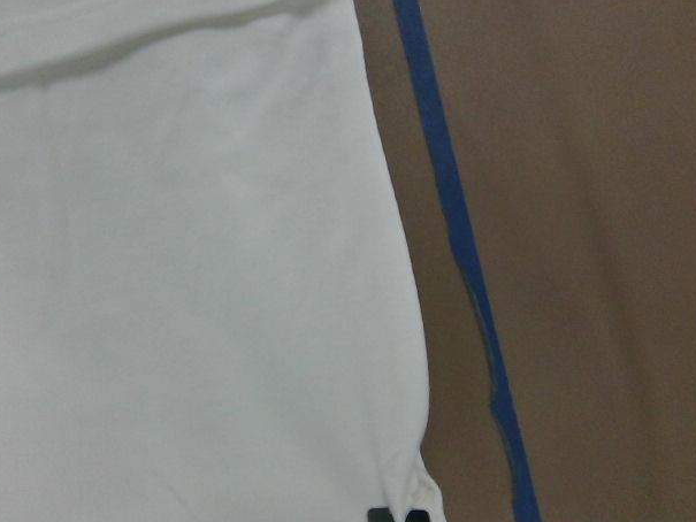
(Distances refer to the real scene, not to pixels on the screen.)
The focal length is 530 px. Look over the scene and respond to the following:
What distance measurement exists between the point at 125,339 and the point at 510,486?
0.538ft

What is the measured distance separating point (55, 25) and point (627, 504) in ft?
0.983

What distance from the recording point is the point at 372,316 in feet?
0.646

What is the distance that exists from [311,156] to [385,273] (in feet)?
0.183

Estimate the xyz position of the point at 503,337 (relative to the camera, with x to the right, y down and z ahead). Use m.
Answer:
(0.062, 0.030, 0.211)

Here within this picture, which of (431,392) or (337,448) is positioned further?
(431,392)

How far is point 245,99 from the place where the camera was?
8.38 inches

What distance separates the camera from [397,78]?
0.212m

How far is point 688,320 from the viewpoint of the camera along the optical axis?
209 millimetres

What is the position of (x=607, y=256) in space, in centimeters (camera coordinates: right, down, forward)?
(10.3, -0.2, 21.0)

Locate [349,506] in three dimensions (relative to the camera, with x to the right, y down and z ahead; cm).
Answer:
(0.0, 8.6, 18.8)

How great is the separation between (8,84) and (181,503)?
18.4 centimetres

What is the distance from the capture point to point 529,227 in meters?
0.211

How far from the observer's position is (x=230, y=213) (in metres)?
0.213

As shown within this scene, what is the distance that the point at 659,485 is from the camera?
0.685 ft

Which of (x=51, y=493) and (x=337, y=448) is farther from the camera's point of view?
(x=51, y=493)

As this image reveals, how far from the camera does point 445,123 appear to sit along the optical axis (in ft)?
0.693

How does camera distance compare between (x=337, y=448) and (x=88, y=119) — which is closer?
(x=337, y=448)

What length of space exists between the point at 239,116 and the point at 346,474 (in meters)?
0.142

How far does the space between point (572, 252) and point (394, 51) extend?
0.352 feet

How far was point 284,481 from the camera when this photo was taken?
8.02 inches
